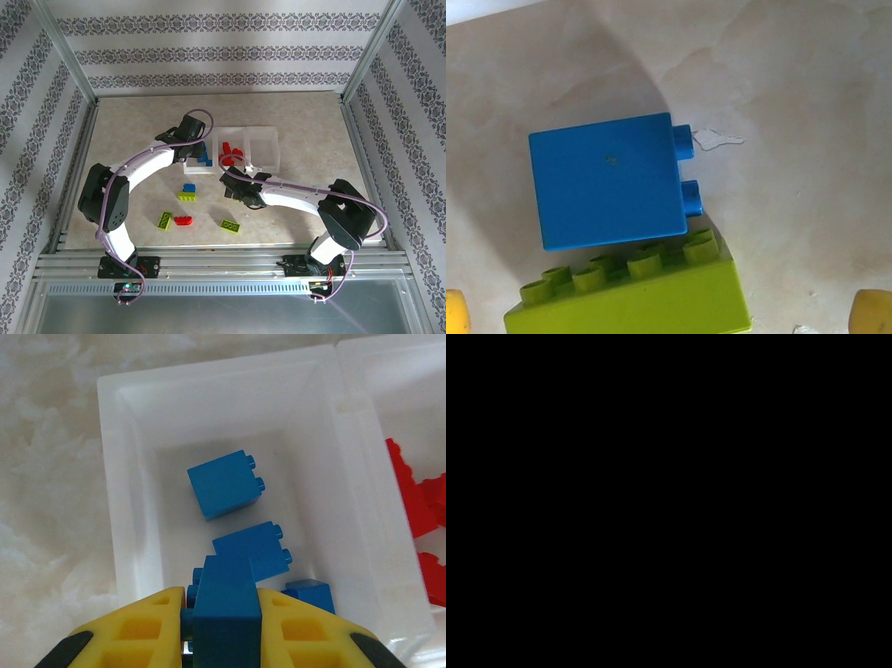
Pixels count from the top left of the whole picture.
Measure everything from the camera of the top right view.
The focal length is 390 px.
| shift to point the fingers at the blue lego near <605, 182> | 1.4 centimeters to the left, 2.4 centimeters up |
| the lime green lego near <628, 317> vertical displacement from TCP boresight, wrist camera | 0.7 centimeters down |
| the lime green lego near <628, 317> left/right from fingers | 0.8 centimeters to the left |
